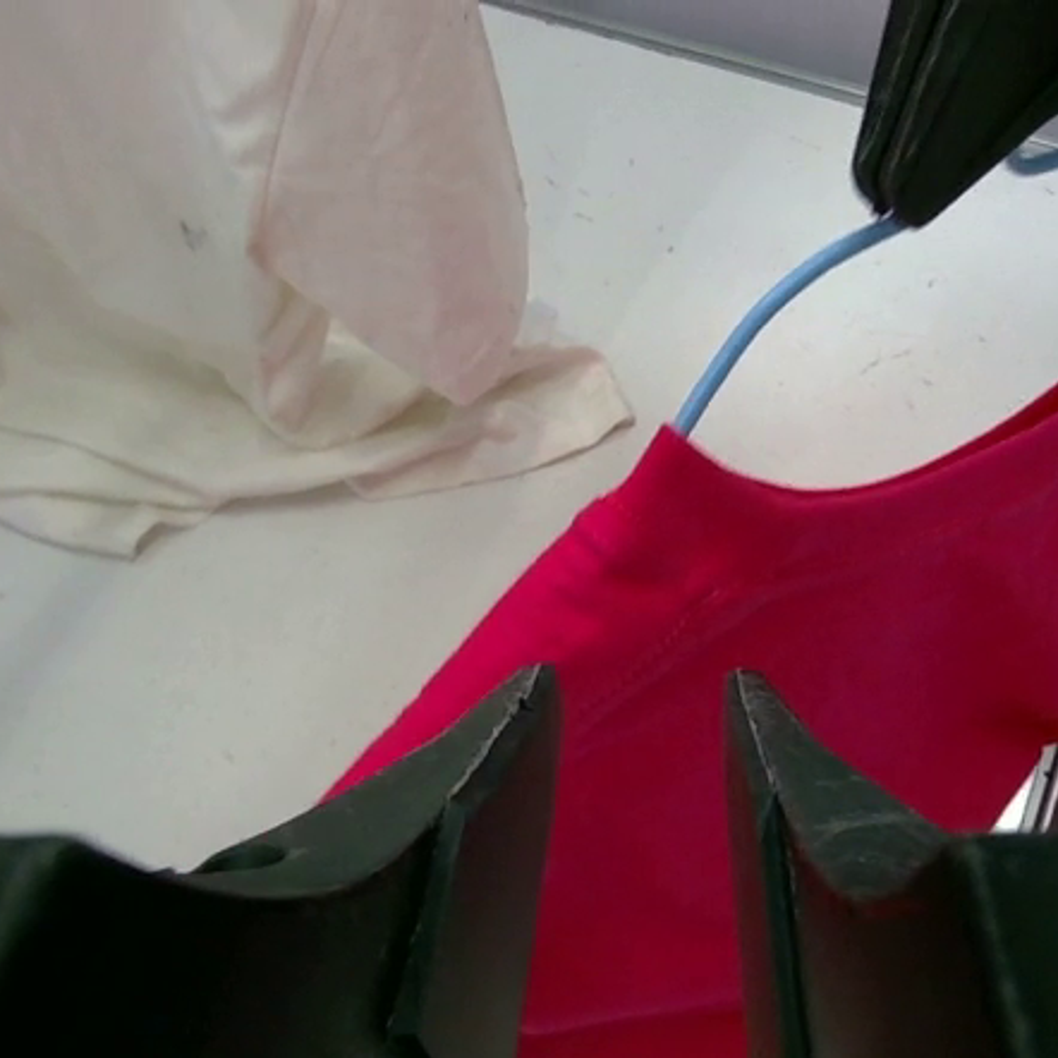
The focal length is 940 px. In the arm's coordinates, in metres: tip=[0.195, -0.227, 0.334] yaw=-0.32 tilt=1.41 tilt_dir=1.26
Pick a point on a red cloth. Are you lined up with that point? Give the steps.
Red cloth: at (941, 611)
Spot straight below the gripper: (680, 973)
Gap right in the image ≈ 0.076 m
Gap up in the image ≈ 0.063 m
Image right, in the arm's axes = (cos(yaw), sin(yaw)) = (cos(-0.32), sin(-0.32)) = (0.949, -0.315)
Image up, in the arm's axes = (-sin(yaw), cos(yaw)) = (0.315, 0.949)
Move = gap right × image right + gap up × image up = 0.076 × (0.949, -0.315) + 0.063 × (0.315, 0.949) = (0.092, 0.036) m
New position = tip + move = (0.195, -0.227) + (0.092, 0.036) = (0.287, -0.191) m
Length of the move = √(0.092² + 0.036²) = 0.099 m
Lined up (within 0.02 m)? 0.099 ≥ 0.02, so no
